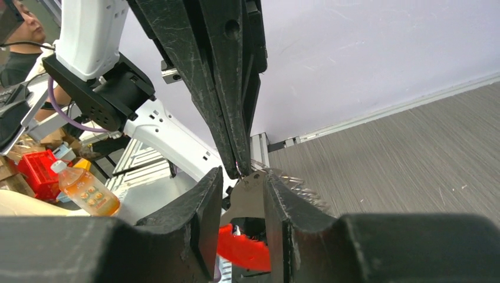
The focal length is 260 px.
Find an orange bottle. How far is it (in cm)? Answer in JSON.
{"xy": [84, 188], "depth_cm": 65.5}
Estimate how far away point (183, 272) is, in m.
0.063
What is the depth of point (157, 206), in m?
0.692
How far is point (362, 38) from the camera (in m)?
0.597
